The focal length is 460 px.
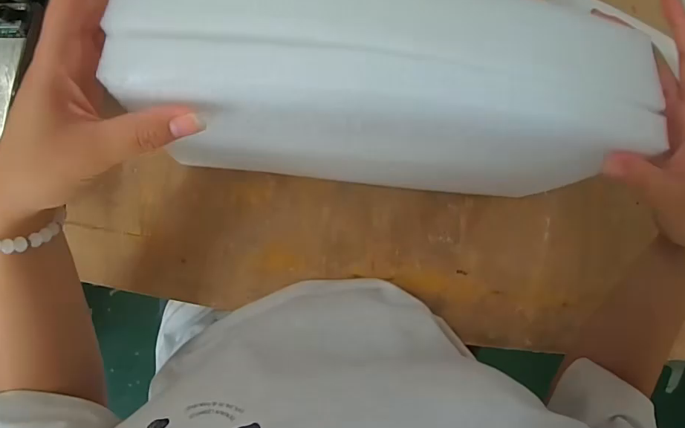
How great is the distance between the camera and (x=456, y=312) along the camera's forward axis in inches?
16.12

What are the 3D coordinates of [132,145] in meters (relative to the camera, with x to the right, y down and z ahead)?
(-0.095, -0.033, 0.193)

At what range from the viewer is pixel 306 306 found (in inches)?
13.20

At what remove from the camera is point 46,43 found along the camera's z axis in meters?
0.171

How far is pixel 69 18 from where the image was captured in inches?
6.74

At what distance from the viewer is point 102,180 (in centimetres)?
35.5

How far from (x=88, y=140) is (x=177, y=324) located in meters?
0.310

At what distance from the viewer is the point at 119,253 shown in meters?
0.355

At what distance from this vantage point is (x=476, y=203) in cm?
40.4

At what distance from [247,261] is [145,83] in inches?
8.54

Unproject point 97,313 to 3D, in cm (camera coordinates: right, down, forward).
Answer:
(-57.9, 24.2, 96.2)

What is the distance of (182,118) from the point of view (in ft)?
0.645

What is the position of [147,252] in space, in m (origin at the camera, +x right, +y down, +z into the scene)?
(-0.163, 0.032, 0.358)

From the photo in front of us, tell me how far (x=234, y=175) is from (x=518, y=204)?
26.3 cm

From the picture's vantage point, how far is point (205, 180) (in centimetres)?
36.8
